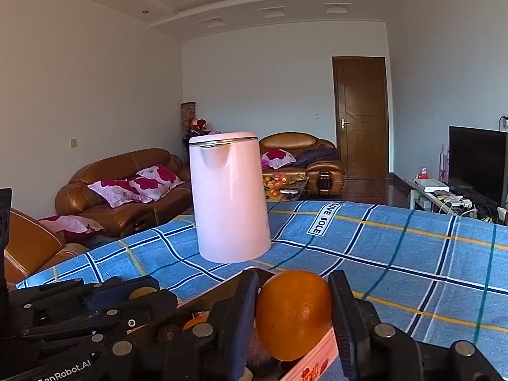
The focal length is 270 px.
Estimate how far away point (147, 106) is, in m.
3.351
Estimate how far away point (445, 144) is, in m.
2.251
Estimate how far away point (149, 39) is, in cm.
313.8
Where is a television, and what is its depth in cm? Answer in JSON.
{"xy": [480, 153], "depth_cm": 142.5}
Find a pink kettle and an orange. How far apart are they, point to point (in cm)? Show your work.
Pink kettle: pixel (226, 171), depth ≈ 41.6 cm
Orange: pixel (293, 309), depth ≈ 10.1 cm
Difference in the image plane ≈ 13.9 cm
Depth difference = 41.6 − 10.1 = 31.5 cm
Straight-line distance = √(difference in the image plane² + depth difference²) = √(13.9² + 31.5²) = 34.4 cm
